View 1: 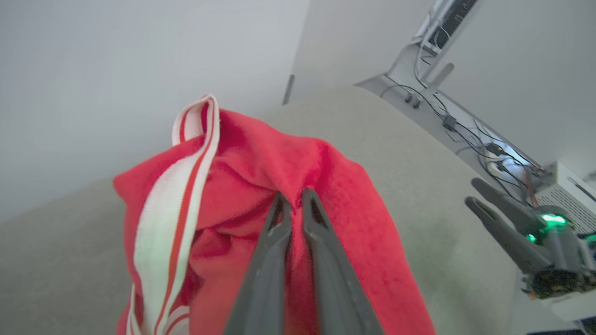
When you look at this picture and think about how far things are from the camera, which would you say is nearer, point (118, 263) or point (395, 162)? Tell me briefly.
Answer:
Point (118, 263) sits closer.
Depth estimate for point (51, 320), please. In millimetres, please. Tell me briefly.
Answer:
Around 178 mm.
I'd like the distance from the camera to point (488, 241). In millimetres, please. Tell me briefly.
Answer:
Estimated at 404 mm.
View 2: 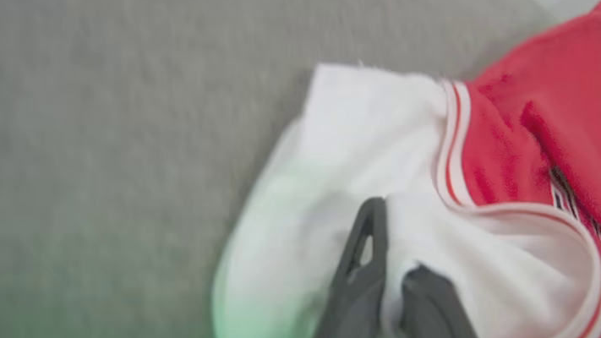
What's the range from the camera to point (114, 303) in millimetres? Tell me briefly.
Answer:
Somewhere near 86 mm.
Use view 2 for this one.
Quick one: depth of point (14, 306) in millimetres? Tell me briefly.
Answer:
It's roughly 80 mm from the lens.
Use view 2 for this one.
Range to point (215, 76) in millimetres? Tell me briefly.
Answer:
It's roughly 110 mm from the lens.
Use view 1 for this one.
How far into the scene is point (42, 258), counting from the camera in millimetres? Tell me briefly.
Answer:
It's 204 mm away.
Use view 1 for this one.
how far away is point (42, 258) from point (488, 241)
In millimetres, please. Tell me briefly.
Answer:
approx 624 mm
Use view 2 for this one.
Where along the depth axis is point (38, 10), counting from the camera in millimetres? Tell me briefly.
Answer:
95 mm or so.
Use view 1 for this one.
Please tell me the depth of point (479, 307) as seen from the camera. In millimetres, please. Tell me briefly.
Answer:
The depth is 323 mm.
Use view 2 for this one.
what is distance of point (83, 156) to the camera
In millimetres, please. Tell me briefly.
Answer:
Its depth is about 91 mm.
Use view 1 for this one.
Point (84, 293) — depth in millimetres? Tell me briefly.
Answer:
I'd estimate 197 mm.
